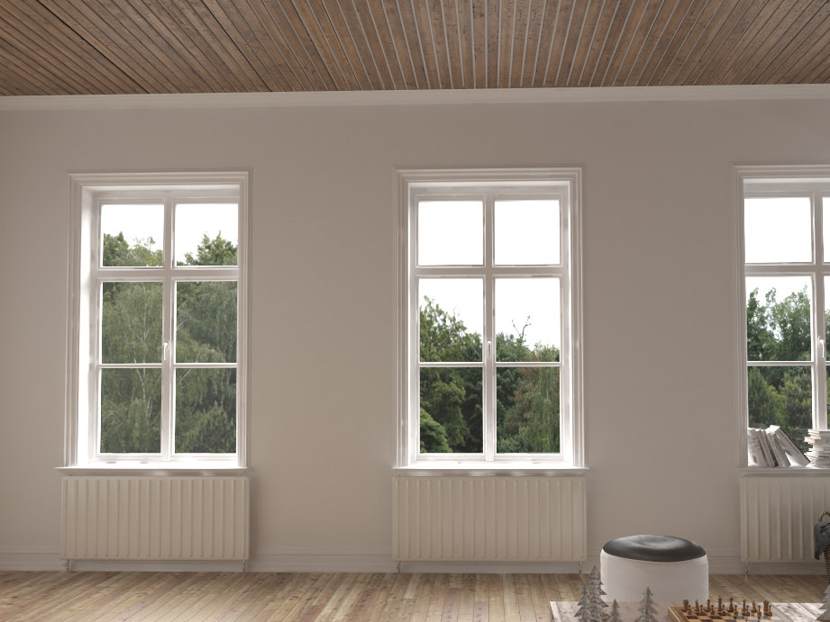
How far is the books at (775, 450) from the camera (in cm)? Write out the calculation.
Endpoints: (766, 430), (780, 466)
True size: about 24.6 cm
Apparent size = sqrt((780 - 766)^2 + (466 - 430)^2) = 39 px
Focal length: about 800 px
Depth = focal length * true size / apparent size = 800 * 24.6 / 39 = 504.6 cm
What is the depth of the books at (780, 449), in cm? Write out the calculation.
Endpoints: (771, 432), (788, 467)
True size: about 24.3 cm
Apparent size = sqrt((788 - 771)^2 + (467 - 432)^2) = 39 px
Depth = focal length * true size / apparent size = 800 * 24.3 / 39 = 498.5 cm
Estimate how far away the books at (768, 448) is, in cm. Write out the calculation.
Endpoints: (760, 429), (774, 466)
True size: about 25.6 cm
Apparent size = sqrt((774 - 760)^2 + (466 - 429)^2) = 40 px
Depth = focal length * true size / apparent size = 800 * 25.6 / 40 = 512.0 cm
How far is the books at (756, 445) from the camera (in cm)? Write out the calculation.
Endpoints: (750, 428), (762, 467)
True size: about 26.3 cm
Apparent size = sqrt((762 - 750)^2 + (467 - 428)^2) = 41 px
Depth = focal length * true size / apparent size = 800 * 26.3 / 41 = 513.2 cm
